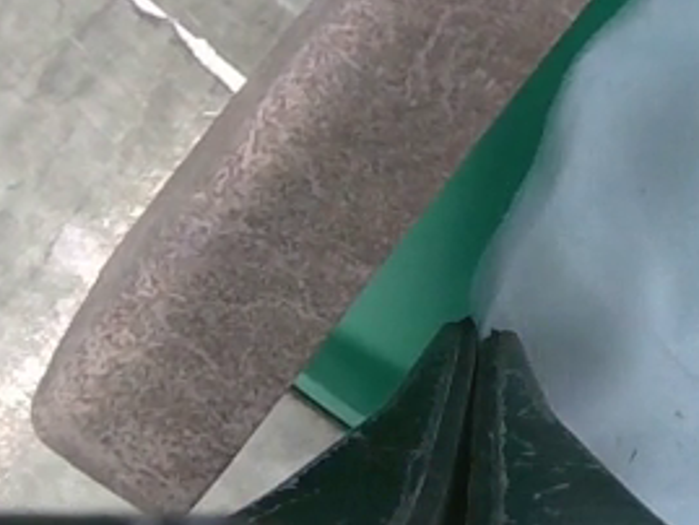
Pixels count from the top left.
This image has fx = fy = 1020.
<question>At what distance from the camera does pixel (x=372, y=461) appear?
A. 0.051 metres B. 0.095 metres</question>
<answer>B</answer>
<question>Let me know the depth of pixel (x=11, y=450).
A. 0.181 metres B. 0.118 metres</question>
<answer>A</answer>
<question>Can you tell how far pixel (x=692, y=131) is from the camera?
A. 0.259 metres B. 0.091 metres C. 0.154 metres</question>
<answer>C</answer>
